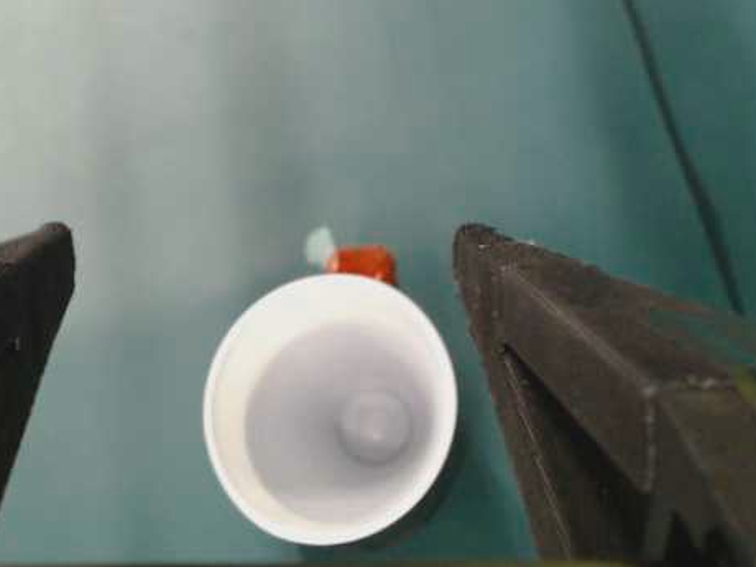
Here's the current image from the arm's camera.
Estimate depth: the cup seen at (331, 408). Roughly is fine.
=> 15 inches.
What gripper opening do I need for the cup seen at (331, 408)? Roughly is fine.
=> 3 inches.
